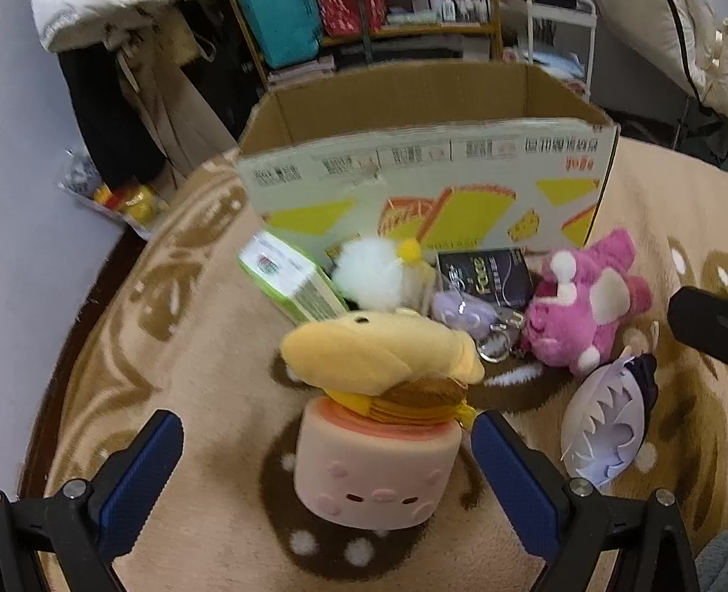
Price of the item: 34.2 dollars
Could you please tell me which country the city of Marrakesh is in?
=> Marrakesh is in Morocco.
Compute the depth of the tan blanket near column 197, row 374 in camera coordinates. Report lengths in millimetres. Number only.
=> 233
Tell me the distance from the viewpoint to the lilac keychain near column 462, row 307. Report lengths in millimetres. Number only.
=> 199
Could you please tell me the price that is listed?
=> 34.2 dollars
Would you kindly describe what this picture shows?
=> A gripper's two jaws reach toward a group of plush toys and small items lying on a tan and brown patterned blanket, with an open cardboard box behind them.
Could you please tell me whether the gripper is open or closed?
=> It is open.
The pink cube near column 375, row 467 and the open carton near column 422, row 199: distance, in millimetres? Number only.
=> 153
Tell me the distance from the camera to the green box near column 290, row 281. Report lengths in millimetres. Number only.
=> 173
